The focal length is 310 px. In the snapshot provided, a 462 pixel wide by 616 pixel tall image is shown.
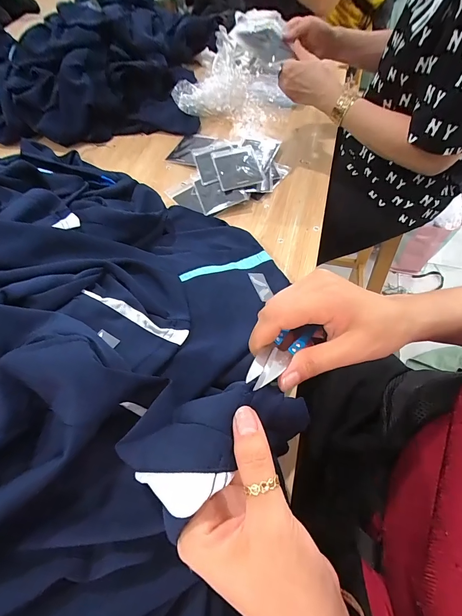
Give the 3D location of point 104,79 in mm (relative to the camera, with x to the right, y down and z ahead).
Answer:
(-289, -521, 701)

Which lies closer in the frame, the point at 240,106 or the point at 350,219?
the point at 350,219

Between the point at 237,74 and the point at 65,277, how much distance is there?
79.5 cm

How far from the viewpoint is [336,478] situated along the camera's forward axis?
1.259ft

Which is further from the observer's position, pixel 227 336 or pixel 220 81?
pixel 220 81

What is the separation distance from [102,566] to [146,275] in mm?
288

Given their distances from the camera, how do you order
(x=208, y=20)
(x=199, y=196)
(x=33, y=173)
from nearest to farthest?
(x=33, y=173)
(x=199, y=196)
(x=208, y=20)

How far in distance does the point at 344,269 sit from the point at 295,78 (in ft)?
2.681

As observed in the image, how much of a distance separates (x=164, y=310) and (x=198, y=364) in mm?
79

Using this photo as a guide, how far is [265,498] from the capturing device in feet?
0.488

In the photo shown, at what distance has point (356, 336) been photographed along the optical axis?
0.200 m

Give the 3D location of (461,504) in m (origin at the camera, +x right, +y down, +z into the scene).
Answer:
(0.133, 0.113, 0.177)

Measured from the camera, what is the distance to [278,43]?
22.97 inches

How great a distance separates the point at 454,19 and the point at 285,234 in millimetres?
345

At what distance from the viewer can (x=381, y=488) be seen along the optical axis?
1.039ft

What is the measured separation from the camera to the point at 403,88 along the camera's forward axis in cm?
50.3

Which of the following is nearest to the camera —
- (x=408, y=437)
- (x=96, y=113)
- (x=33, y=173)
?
(x=408, y=437)

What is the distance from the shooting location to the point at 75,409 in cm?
22.4

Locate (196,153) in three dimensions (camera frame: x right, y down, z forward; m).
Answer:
(-0.077, -0.349, 0.693)

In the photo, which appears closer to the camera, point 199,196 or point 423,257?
point 199,196

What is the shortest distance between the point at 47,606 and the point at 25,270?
302mm

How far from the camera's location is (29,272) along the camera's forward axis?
13.28 inches

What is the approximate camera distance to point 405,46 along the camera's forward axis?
470mm
